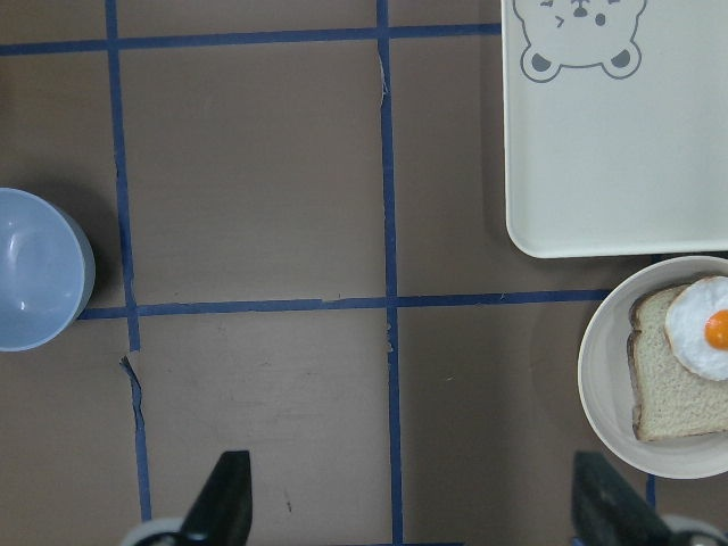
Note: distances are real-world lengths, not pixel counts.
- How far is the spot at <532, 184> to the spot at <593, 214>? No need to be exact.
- approximately 6 cm
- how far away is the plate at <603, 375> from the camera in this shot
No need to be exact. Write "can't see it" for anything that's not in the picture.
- approximately 48 cm
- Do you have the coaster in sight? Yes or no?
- no
